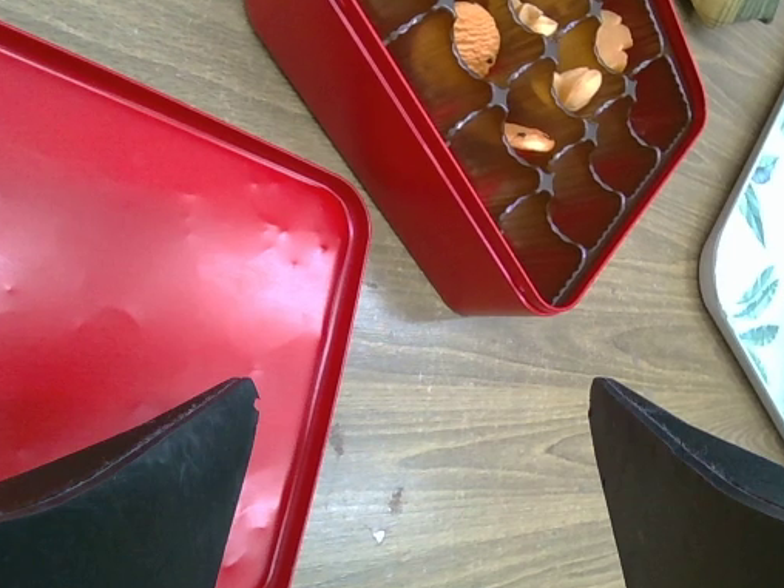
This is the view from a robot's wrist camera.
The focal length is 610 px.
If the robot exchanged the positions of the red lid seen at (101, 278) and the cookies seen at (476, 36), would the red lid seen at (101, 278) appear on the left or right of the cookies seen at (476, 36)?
Right
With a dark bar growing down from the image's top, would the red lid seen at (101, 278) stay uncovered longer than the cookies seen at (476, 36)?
Yes
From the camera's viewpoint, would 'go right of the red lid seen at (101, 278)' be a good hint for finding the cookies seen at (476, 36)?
Yes
